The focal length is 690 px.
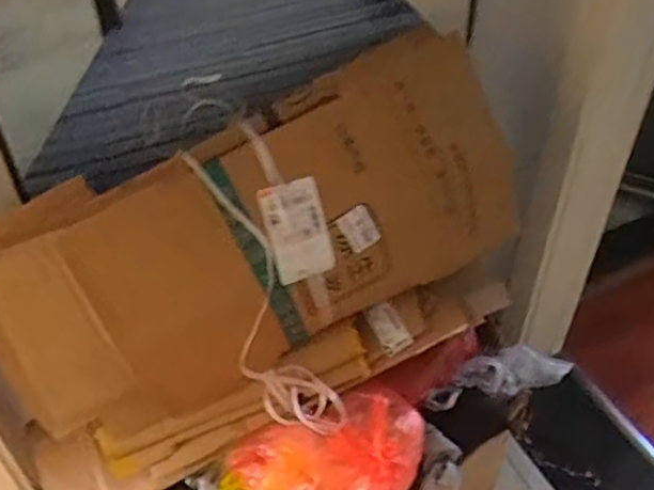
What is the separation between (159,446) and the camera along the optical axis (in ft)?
3.375

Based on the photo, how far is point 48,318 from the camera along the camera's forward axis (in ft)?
2.764

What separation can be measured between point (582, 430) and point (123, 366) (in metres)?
1.009

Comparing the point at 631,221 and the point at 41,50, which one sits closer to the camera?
the point at 41,50

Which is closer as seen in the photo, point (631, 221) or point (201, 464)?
point (201, 464)

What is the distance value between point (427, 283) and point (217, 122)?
0.413 m

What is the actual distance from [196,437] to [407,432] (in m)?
0.314

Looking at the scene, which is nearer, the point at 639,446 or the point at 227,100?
the point at 227,100

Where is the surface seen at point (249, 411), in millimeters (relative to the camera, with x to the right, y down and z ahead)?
(-113, 244, 1012)

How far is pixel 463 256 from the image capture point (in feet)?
3.616

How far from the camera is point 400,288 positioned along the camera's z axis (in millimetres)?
1089

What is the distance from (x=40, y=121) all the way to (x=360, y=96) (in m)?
0.412

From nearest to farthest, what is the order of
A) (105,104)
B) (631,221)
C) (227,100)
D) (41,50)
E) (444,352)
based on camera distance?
(41,50), (105,104), (227,100), (444,352), (631,221)

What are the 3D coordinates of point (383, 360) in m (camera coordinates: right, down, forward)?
(0.088, 0.180, 1.082)

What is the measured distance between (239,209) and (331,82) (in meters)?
0.233

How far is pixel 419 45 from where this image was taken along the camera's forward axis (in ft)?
3.383

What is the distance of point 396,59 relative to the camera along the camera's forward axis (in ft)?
3.375

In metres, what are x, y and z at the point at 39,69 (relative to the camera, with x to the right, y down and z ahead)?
(-0.340, -0.207, 0.817)

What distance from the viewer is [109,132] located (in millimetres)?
916

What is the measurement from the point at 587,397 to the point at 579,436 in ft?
0.274

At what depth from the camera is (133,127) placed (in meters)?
0.927

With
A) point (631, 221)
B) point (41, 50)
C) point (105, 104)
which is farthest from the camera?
point (631, 221)

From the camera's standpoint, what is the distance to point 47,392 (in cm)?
92.1
